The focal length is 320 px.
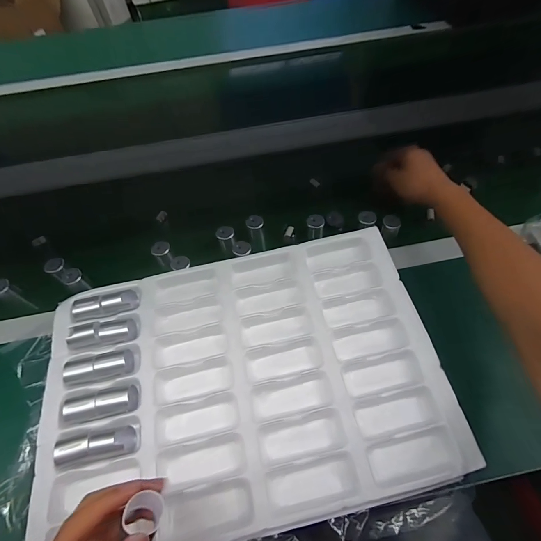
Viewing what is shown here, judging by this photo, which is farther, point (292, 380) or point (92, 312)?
point (92, 312)

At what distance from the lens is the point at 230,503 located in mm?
312

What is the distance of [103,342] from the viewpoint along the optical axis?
0.407m

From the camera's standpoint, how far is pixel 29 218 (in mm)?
601

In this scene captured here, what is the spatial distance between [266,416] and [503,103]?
983 millimetres

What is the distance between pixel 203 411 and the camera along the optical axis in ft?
1.166

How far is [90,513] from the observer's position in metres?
0.221

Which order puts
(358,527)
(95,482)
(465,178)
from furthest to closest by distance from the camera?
1. (465,178)
2. (95,482)
3. (358,527)

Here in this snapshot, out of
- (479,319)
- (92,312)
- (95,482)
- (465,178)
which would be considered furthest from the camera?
(465,178)

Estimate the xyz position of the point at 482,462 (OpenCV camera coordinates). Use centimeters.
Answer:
(21.4, 19.3, 29.4)

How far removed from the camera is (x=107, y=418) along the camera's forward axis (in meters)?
0.359

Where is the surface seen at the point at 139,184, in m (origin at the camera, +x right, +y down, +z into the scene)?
(-0.266, -0.173, 0.683)

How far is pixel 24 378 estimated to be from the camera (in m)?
0.447

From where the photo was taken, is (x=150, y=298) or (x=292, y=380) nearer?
(x=292, y=380)

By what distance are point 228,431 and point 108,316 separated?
22.0 centimetres

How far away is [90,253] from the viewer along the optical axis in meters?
0.643

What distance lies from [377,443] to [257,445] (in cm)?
12.8

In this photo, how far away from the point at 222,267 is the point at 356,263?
19.0 cm

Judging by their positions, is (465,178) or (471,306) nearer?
(471,306)

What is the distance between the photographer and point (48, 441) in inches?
13.51

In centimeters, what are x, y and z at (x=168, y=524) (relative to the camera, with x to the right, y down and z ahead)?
(-10.0, 25.2, 30.2)

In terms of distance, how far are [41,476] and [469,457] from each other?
0.444 metres

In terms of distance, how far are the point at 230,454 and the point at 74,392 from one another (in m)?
0.198
